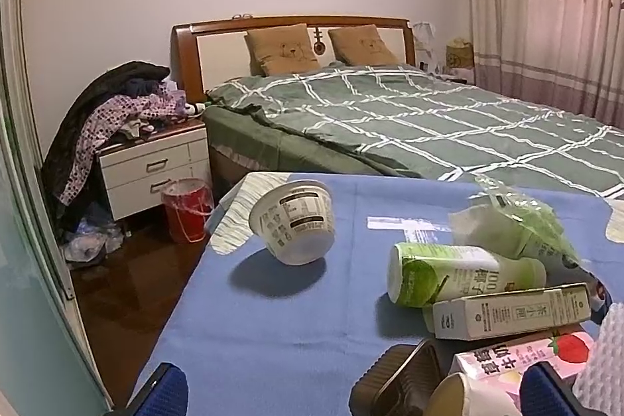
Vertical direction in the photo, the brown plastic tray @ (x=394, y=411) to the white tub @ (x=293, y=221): up.
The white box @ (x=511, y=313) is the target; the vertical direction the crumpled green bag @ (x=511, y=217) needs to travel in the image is down.
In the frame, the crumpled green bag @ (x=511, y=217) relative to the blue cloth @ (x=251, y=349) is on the right.
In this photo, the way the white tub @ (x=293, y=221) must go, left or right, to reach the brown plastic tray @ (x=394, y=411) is right.
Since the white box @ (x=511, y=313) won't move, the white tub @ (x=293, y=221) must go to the right in the image to meet it.
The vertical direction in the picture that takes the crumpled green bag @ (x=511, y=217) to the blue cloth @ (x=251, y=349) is down.
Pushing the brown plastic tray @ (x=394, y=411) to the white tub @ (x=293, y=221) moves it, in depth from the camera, farther
